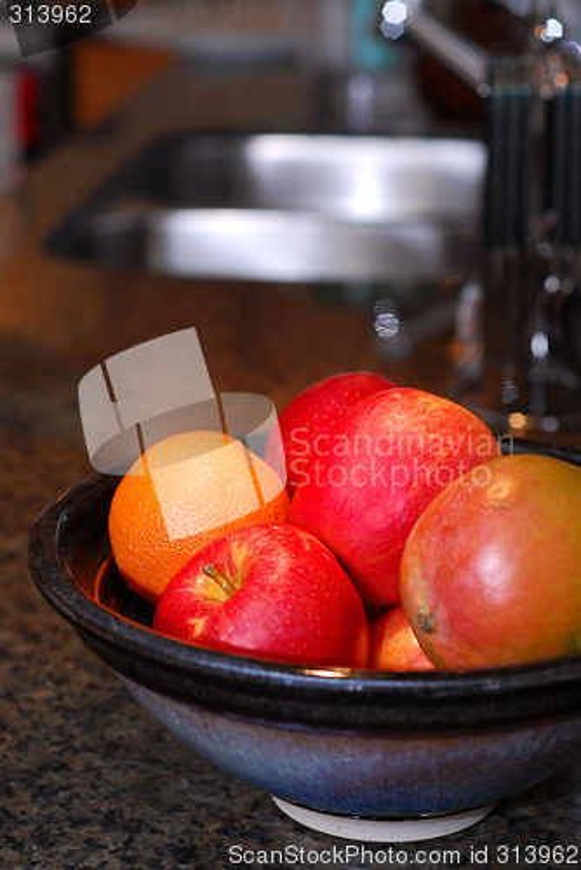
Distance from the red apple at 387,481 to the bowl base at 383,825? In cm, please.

roughly 13.3 cm

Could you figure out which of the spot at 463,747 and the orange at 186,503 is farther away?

The orange at 186,503 sits farther back.

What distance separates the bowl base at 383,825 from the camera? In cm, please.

Around 69.4 cm.

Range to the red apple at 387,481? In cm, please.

71.5 cm, roughly.

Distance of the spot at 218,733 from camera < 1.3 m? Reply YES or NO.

YES.

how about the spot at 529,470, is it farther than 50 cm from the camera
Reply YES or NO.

YES.

